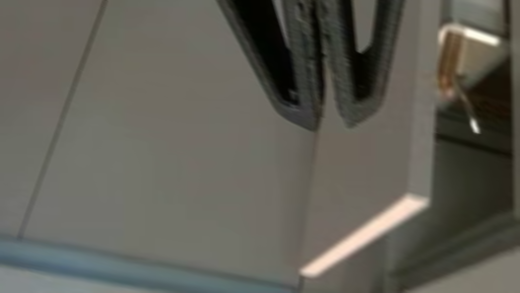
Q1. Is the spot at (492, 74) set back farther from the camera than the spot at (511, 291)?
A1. Yes

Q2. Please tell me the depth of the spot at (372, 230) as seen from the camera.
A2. Approx. 544 millimeters

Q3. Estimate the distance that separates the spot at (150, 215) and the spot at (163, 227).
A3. Approx. 21 millimeters

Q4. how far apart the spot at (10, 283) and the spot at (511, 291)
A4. Approx. 516 millimeters

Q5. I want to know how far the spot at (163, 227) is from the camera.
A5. Approx. 788 millimeters

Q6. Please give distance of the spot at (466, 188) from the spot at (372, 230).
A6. Approx. 306 millimeters

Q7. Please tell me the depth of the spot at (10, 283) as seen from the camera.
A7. Approx. 718 millimeters

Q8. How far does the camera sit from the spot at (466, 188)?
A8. Approx. 800 millimeters

